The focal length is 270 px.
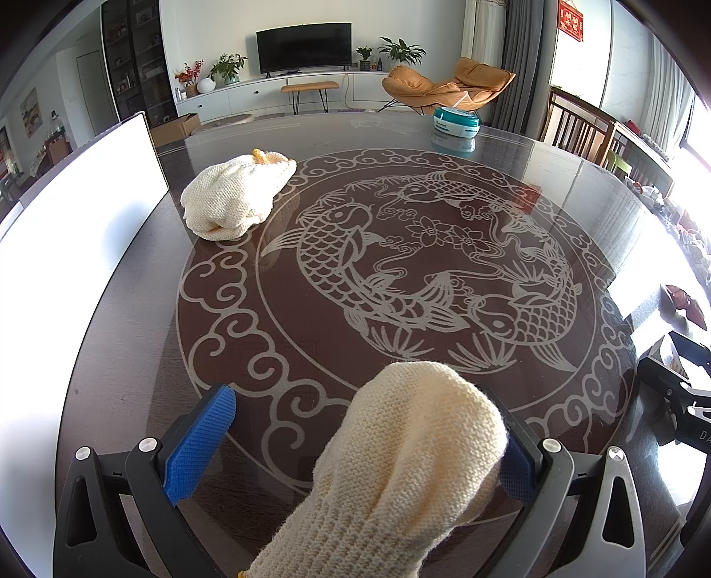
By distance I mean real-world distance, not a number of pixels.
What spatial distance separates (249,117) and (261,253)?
248.8cm

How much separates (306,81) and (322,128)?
2352mm

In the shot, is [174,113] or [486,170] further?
[174,113]

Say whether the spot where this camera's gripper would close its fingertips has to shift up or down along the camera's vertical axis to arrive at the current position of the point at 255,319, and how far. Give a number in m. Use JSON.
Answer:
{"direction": "up", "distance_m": 0.026}

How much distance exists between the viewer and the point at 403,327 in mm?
135

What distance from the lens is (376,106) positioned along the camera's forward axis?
2098mm

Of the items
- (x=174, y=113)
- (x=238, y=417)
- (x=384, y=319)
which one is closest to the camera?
(x=238, y=417)

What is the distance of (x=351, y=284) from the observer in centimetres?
15.1

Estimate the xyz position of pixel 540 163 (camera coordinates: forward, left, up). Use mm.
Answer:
(299, -285, 212)

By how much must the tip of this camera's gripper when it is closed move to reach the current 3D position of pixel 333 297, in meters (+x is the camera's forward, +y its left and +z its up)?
(0.015, 0.009, 0.038)

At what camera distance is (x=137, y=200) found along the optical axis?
182 millimetres

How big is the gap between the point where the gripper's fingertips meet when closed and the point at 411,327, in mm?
38

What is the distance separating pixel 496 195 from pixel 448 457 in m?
0.241

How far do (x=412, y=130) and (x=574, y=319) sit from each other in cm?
31.8

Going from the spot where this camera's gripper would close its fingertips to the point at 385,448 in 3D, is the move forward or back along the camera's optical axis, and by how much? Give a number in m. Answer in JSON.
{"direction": "back", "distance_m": 0.060}

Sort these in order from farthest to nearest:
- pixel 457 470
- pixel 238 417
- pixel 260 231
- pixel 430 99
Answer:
1. pixel 430 99
2. pixel 260 231
3. pixel 238 417
4. pixel 457 470

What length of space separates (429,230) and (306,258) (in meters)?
0.088

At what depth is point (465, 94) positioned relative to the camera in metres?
1.143

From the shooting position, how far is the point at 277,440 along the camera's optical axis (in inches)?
3.97

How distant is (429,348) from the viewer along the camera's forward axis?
128 mm

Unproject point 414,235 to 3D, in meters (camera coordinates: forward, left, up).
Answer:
(0.177, -0.042, 0.046)

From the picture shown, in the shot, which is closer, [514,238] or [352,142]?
[514,238]

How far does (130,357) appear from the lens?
11.9cm

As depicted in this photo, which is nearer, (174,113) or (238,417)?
(238,417)

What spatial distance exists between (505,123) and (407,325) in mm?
2733

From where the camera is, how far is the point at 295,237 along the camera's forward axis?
0.574ft

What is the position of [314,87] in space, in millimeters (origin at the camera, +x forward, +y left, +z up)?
(1755, 307, 1818)
